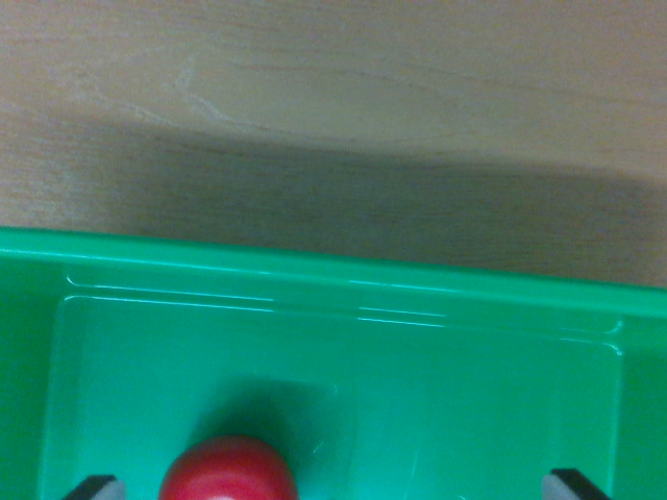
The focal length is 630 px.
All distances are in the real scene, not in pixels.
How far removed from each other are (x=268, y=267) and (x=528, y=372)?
211 mm

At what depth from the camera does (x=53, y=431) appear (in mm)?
379

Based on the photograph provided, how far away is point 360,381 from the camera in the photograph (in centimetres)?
39.1

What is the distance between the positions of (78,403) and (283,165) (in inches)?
7.37

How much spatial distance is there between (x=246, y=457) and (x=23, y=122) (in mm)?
236

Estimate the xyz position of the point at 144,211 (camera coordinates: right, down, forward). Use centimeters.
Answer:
(-11.7, -2.7, 38.5)

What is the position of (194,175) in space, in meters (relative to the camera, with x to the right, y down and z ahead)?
(-0.087, -0.050, 0.387)

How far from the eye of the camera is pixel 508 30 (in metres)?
0.400

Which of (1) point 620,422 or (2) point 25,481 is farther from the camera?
(1) point 620,422

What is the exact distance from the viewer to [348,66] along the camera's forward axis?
1.291 ft

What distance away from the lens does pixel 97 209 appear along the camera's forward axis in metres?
0.383

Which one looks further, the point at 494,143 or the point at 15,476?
the point at 494,143

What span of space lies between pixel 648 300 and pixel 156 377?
27.0cm

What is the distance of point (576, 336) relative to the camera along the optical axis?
0.397 m

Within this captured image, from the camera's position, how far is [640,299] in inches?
10.71

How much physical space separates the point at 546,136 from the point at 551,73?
0.040 metres

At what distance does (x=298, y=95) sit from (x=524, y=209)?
0.158 metres

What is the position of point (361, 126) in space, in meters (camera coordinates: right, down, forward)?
(0.014, -0.081, 0.393)

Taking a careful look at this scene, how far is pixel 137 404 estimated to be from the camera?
0.382m

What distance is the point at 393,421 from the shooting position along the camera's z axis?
1.285 feet
